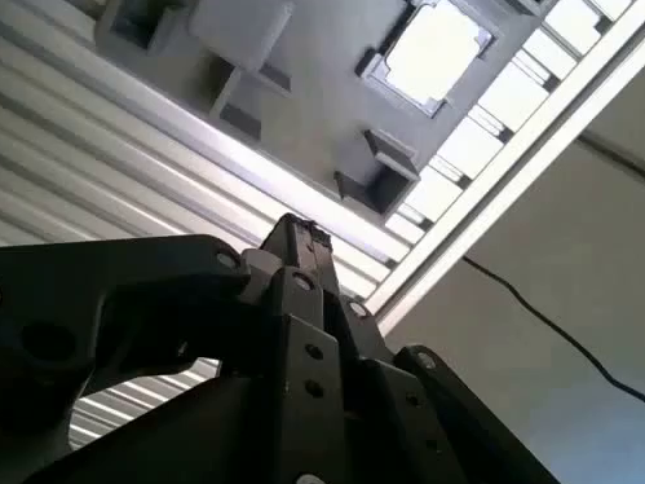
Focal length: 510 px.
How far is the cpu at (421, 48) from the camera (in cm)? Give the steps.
True size ≈ 4.4 cm
Endpoints: (401, 33), (460, 76)
Size in the image = √((460 − 401)² + (76 − 33)²) = 73 px
Depth = focal length × true size ÷ size in the image = 510 × 4.4 ÷ 73 = 30.7 cm
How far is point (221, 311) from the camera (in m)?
0.108
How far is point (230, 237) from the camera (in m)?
0.375
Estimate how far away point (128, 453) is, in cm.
6.5
